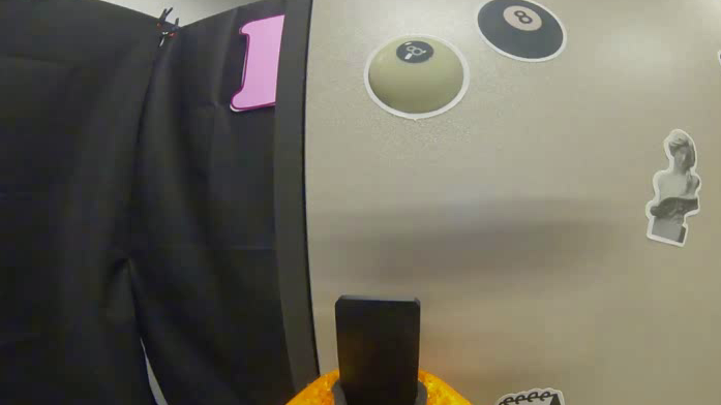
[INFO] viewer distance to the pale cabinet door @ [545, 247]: 126 mm.
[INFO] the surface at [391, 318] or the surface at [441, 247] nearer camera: The surface at [391, 318].
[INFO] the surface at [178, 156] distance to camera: 715 mm.
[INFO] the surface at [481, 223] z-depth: 132 mm.
